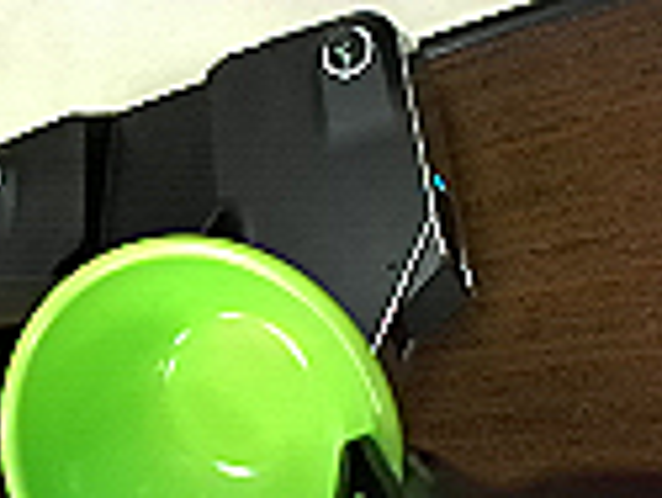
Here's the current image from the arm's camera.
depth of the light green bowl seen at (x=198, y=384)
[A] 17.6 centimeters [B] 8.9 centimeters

[A] 17.6 centimeters

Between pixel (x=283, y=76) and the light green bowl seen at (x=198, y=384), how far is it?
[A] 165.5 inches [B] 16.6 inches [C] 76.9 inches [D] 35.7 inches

[B] 16.6 inches

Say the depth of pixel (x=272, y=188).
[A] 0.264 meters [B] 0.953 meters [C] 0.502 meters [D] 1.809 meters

[C] 0.502 meters

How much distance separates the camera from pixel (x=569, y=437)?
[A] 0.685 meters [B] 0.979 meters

[A] 0.685 meters

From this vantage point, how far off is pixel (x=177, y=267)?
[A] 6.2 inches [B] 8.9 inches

[A] 6.2 inches

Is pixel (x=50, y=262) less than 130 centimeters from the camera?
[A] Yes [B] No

[A] Yes

